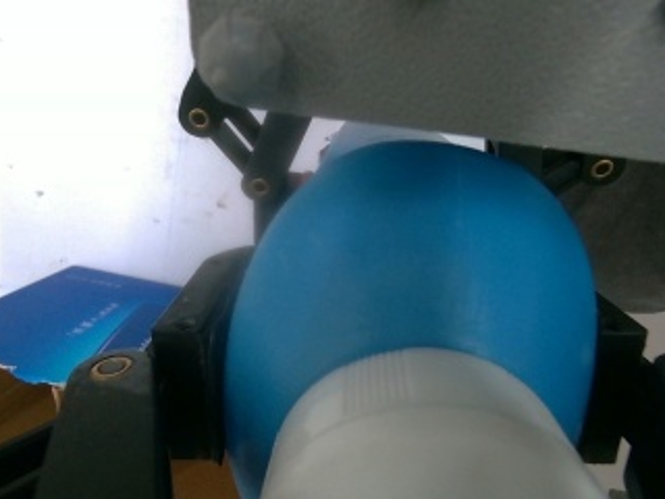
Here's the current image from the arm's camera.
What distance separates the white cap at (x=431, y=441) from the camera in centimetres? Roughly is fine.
5
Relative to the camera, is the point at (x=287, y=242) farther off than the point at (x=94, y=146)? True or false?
False
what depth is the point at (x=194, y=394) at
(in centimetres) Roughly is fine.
8
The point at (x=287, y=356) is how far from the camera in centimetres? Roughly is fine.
7
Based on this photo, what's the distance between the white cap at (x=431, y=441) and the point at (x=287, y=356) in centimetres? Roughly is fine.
3
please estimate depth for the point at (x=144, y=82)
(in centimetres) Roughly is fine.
35
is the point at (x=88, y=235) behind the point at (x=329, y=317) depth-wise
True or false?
True
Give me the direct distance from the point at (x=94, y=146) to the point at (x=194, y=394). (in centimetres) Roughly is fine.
35
